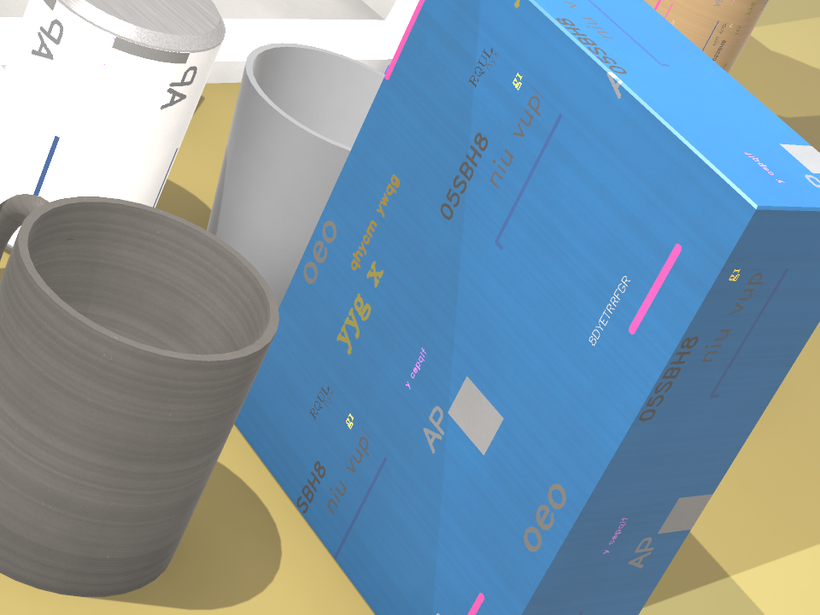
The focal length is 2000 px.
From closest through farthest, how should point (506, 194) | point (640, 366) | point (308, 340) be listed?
point (640, 366)
point (506, 194)
point (308, 340)

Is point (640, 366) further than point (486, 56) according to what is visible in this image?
No

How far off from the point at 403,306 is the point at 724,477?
250 millimetres

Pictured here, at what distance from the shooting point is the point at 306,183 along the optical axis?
31.16 inches

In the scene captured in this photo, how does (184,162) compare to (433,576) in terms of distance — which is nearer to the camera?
(433,576)

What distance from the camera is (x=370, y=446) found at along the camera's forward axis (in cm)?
69.0

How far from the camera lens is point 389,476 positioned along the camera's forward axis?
0.683 metres

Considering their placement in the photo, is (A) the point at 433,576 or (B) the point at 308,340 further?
(B) the point at 308,340

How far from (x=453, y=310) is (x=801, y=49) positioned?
2.740ft

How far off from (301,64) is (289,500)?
212 millimetres

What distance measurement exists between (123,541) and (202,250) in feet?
0.327

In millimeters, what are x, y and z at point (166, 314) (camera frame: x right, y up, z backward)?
(-82, -2, -673)

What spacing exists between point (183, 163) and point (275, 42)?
145 millimetres

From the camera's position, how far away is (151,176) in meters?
0.779

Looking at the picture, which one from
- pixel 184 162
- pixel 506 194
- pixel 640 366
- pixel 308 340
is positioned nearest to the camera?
pixel 640 366

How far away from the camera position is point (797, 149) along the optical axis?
2.014 feet

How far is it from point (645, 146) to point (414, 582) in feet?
0.576

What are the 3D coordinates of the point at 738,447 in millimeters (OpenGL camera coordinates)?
(106, -45, -644)

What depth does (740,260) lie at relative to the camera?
0.574 metres

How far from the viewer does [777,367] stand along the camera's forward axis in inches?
24.61

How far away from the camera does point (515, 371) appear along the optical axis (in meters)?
0.635

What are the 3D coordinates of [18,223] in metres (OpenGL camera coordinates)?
(-0.130, 0.028, -0.665)

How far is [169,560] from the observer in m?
0.662
